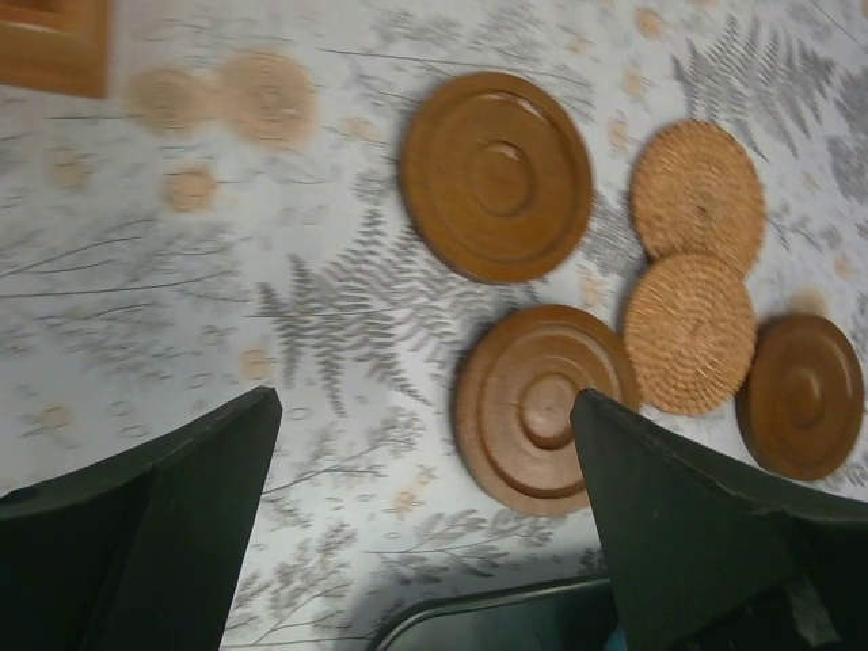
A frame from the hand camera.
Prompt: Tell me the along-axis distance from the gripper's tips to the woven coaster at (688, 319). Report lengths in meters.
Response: It's 0.122 m.

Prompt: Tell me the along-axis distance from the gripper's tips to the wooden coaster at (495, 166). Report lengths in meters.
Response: It's 0.158 m.

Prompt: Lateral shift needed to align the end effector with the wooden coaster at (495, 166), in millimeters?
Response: 34 mm right, roughly.

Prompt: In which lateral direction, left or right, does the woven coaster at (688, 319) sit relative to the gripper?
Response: Should be right.

